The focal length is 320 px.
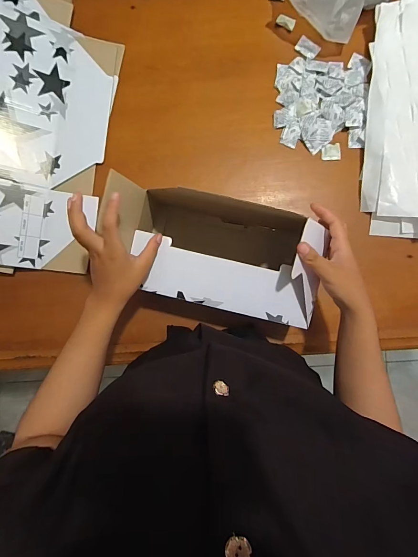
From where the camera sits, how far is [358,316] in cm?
39.5

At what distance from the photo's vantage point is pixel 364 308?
39.6 centimetres

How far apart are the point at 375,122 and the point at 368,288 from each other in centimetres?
28.5

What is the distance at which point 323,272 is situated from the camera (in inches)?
15.77

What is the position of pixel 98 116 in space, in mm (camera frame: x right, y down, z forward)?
(-201, -294, 580)

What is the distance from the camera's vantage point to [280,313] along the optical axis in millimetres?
464

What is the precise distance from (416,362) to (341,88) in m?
1.117

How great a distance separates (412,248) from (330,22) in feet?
1.329

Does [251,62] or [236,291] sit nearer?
[236,291]

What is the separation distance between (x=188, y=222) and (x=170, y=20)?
375 mm

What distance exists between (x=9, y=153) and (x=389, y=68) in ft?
2.170

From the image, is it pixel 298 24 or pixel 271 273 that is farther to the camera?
pixel 298 24

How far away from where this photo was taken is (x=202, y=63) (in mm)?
590

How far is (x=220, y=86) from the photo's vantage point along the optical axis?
590mm

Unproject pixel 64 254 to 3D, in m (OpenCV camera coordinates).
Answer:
(-0.265, -0.043, 0.585)

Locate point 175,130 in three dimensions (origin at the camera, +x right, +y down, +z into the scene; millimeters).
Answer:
(-63, -275, 597)

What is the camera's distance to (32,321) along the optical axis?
0.583 m

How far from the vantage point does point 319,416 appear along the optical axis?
0.829 ft

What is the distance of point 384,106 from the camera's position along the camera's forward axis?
544 millimetres

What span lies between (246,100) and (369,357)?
48.4 cm

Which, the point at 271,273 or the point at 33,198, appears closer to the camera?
the point at 271,273
